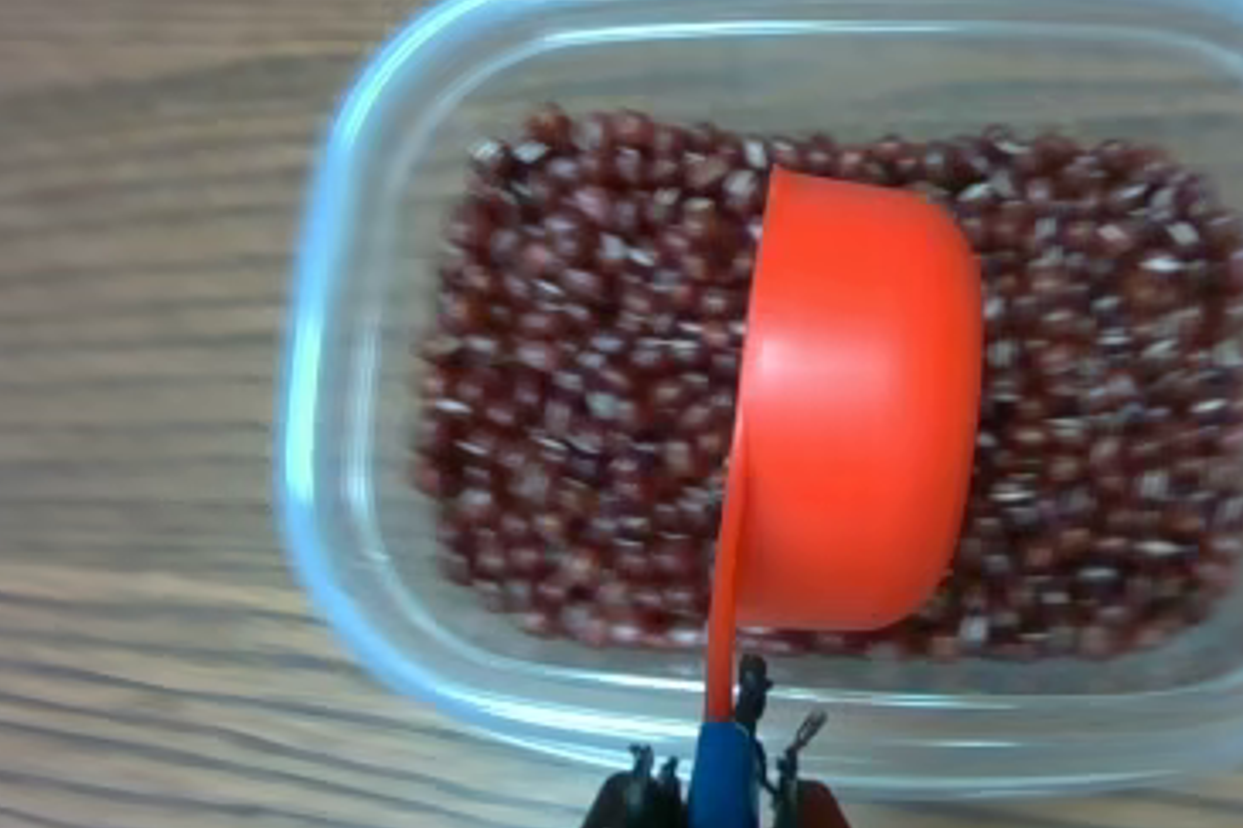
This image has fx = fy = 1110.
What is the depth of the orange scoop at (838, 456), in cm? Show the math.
Actual span ≈ 2.8 cm
Opposite edges: (734, 442), (970, 474)
Span in the image = √((970 − 734)² + (474 − 442)²) = 238 px
Distance from the camera = focal length × actual span ÷ span in the image = 1110 × 2.8 ÷ 238 = 13.1 cm
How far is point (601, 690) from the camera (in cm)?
15.0
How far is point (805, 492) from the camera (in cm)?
12.4
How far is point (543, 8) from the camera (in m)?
0.16
